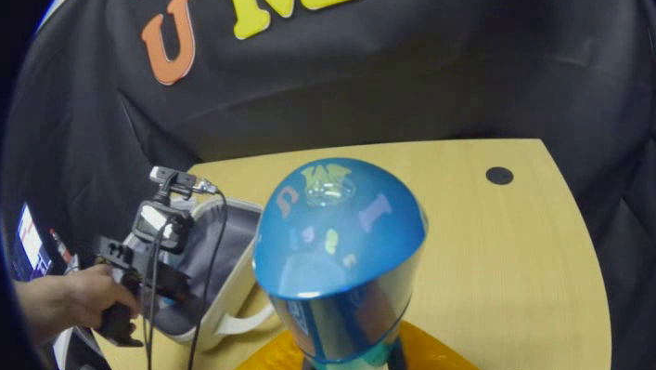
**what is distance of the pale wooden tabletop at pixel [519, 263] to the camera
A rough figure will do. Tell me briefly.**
Somewhere near 352 mm.

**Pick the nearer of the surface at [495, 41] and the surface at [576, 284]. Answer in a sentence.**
The surface at [576, 284] sits closer.

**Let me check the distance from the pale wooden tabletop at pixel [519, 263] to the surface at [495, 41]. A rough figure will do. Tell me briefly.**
Estimated: 494 mm.

